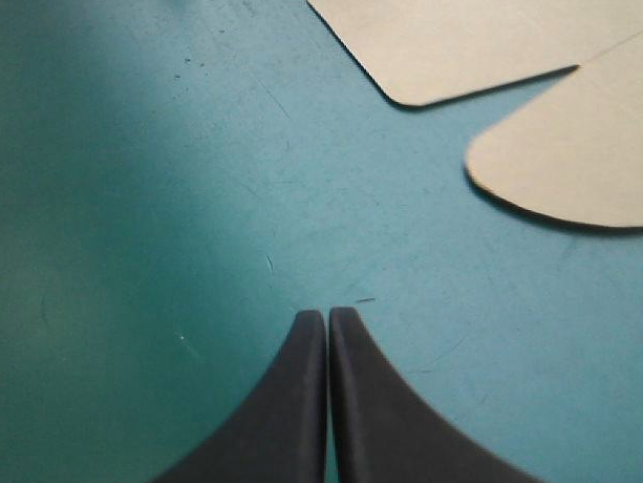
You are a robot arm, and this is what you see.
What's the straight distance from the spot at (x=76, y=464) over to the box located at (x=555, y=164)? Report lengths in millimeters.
281
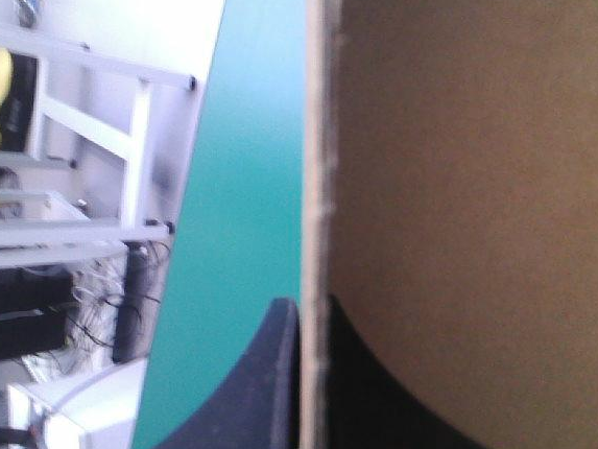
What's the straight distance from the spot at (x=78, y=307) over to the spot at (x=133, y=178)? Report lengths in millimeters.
766
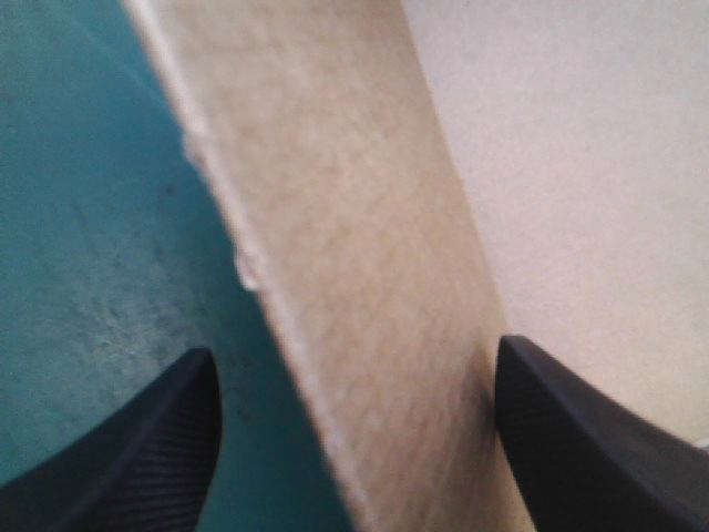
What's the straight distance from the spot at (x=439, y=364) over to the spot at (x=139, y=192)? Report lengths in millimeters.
108
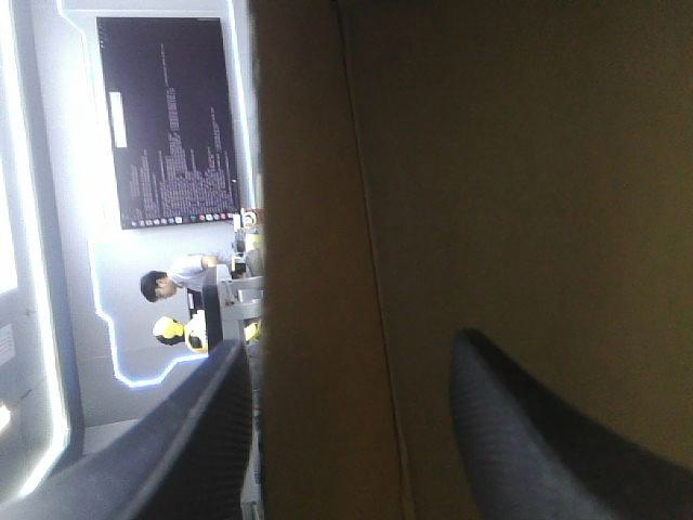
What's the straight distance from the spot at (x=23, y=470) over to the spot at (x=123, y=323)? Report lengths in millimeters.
1574
